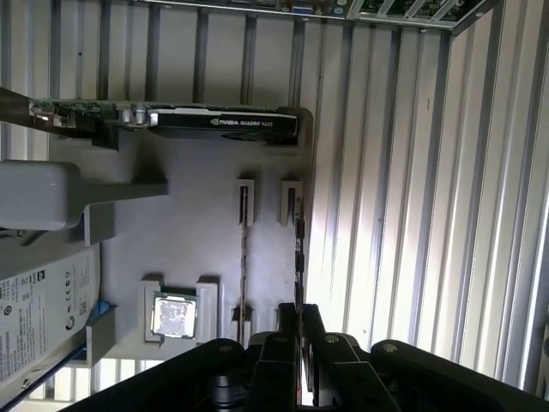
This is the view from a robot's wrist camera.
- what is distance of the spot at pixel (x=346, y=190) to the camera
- Close to 0.280 meters.
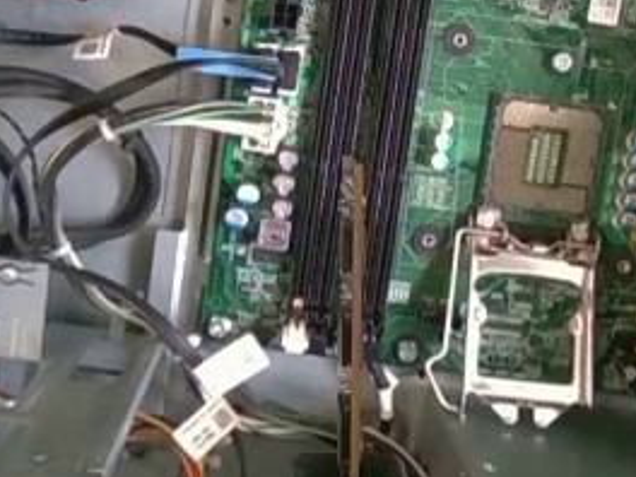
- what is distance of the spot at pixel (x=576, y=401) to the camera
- Close to 0.352 meters.
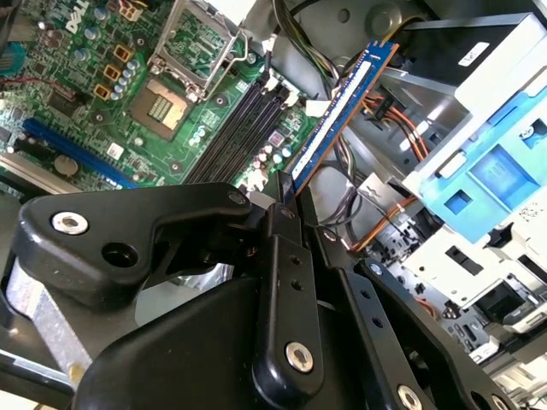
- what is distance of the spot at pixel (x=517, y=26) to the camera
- Close to 0.143 meters.
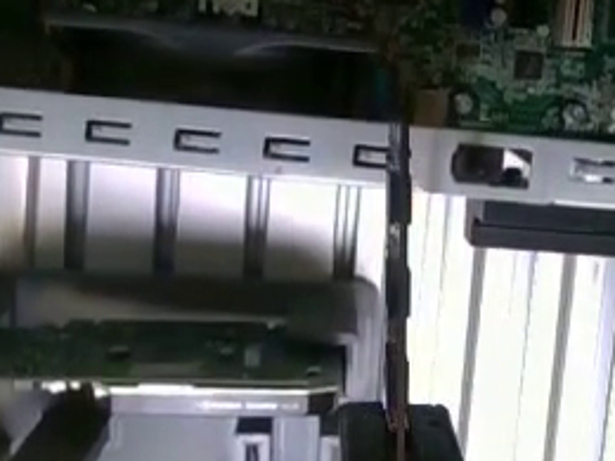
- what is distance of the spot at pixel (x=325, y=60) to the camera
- Close to 0.244 meters.
